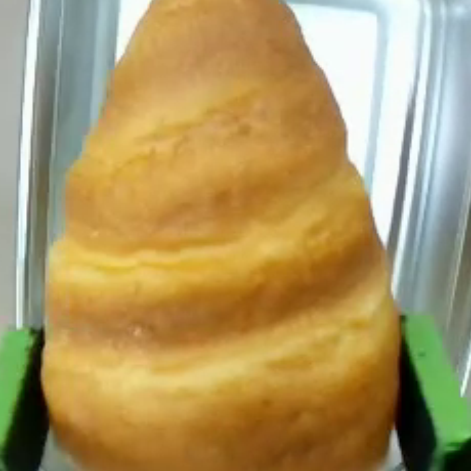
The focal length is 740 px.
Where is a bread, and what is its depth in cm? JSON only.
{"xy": [224, 349], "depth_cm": 10.7}
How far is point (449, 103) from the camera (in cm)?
21.6
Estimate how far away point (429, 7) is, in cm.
22.3
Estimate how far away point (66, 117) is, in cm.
20.5
